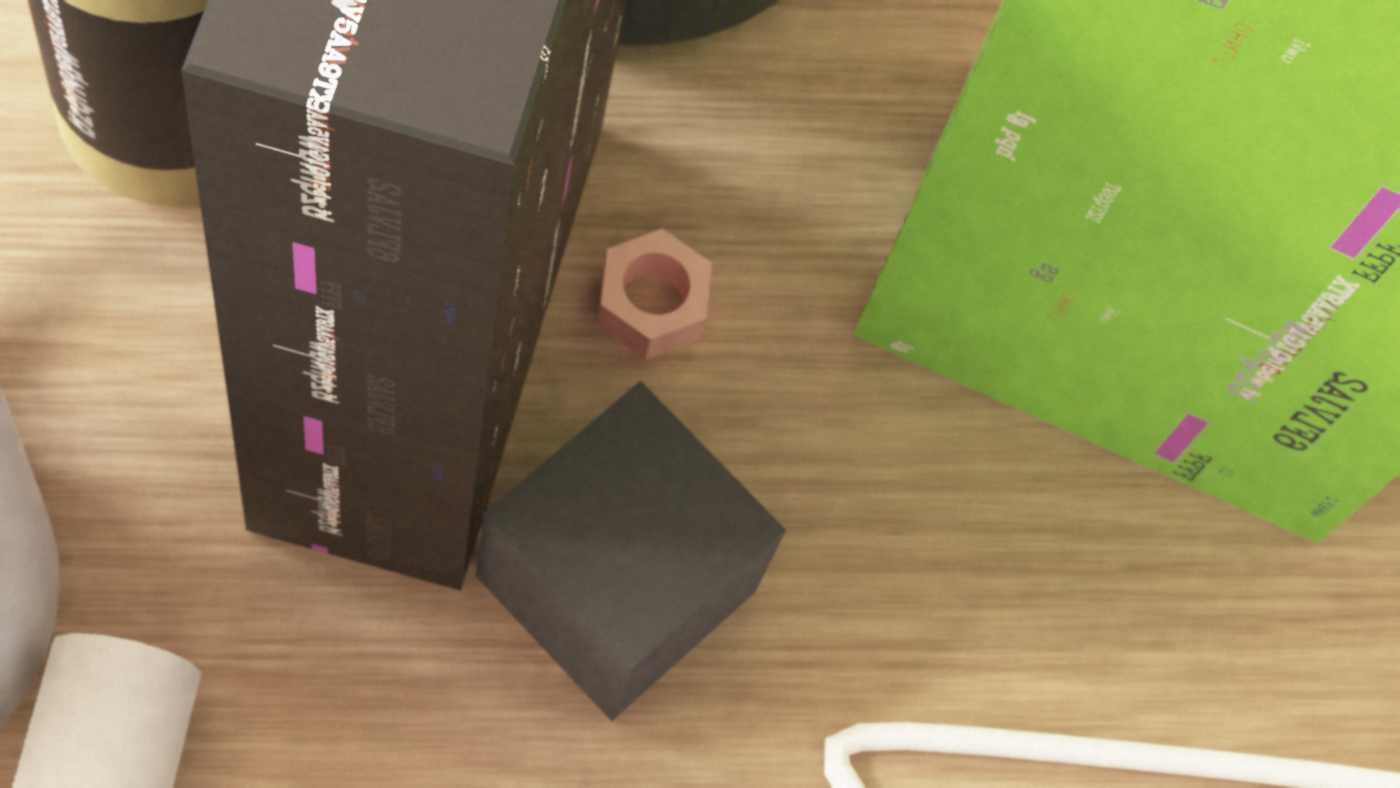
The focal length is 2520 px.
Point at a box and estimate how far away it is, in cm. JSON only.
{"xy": [387, 249], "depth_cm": 31.6}
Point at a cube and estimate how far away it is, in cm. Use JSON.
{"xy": [625, 549], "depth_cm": 41.2}
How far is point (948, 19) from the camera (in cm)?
49.7
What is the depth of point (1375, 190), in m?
0.359
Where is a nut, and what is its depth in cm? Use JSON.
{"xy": [663, 264], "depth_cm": 46.4}
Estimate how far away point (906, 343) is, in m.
0.463
